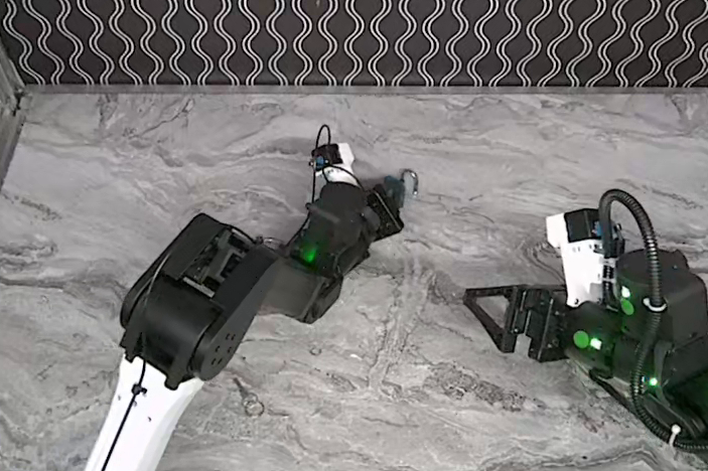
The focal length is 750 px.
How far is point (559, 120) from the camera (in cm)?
119.3
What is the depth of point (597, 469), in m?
0.859
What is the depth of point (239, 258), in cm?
68.8
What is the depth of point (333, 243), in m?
0.870
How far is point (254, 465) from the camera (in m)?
0.859
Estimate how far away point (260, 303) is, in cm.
66.3
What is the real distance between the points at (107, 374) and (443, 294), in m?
0.441
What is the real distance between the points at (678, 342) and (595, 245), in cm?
12.9
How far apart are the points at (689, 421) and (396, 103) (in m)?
0.732
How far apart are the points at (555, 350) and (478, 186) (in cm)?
44.3
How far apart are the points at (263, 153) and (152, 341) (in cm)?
54.6
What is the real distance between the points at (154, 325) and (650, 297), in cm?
40.5
